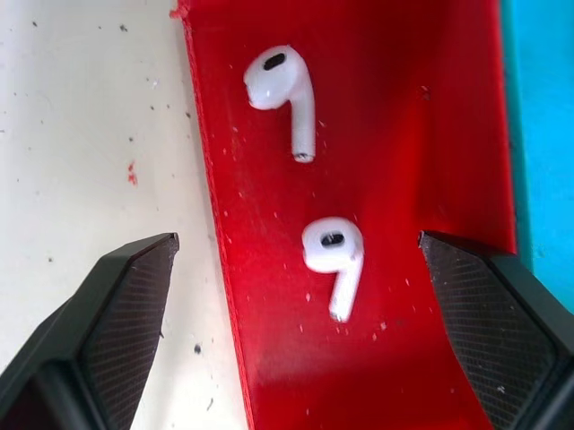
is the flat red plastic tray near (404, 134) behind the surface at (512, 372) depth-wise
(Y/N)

Y.

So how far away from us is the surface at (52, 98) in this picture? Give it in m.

0.127 meters.

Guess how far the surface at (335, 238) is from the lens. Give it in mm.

114 millimeters.

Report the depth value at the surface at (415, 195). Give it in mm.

111 millimeters.

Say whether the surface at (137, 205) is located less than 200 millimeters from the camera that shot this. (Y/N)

Y.

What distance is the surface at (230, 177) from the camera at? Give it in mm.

118 millimeters.

